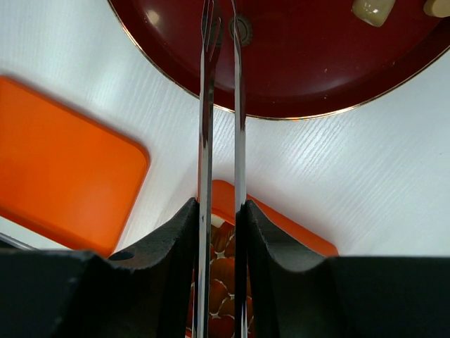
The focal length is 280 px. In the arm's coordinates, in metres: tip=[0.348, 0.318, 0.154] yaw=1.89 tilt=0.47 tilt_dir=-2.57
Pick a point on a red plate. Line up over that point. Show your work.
Red plate: at (316, 61)
Where the gripper would land: (241, 132)
Offset right in the picture ≈ 0.063 m
Offset up in the picture ≈ 0.067 m
Picture right, in the arm's axes = (cos(yaw), sin(yaw)) = (cos(1.89), sin(1.89)) = (-0.314, 0.949)
Picture up, in the arm's axes = (-sin(yaw), cos(yaw)) = (-0.949, -0.314)
Move = offset right × picture right + offset up × picture up = 0.063 × (-0.314, 0.949) + 0.067 × (-0.949, -0.314) = (-0.083, 0.039) m
New position = tip + move = (0.348, 0.318) + (-0.083, 0.039) = (0.265, 0.357) m
Distance to move = √((-0.083)² + 0.039²) = 0.092 m
Already lined up (within 0.02 m)? 0.092 ≥ 0.02, so no
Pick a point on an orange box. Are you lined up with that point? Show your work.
Orange box: at (72, 174)
Where the gripper would land: (241, 132)
Offset right in the picture ≈ -0.194 m
Offset up in the picture ≈ -0.059 m
Picture right, in the arm's axes = (cos(yaw), sin(yaw)) = (cos(1.89), sin(1.89)) = (-0.314, 0.949)
Picture up, in the arm's axes = (-sin(yaw), cos(yaw)) = (-0.949, -0.314)
Move = offset right × picture right + offset up × picture up = -0.194 × (-0.314, 0.949) + (-0.059) × (-0.949, -0.314) = (0.117, -0.166) m
New position = tip + move = (0.348, 0.318) + (0.117, -0.166) = (0.465, 0.152) m
Distance to move = √(0.117² + (-0.166)²) = 0.203 m
Lined up (within 0.02 m)? 0.203 ≥ 0.02, so no
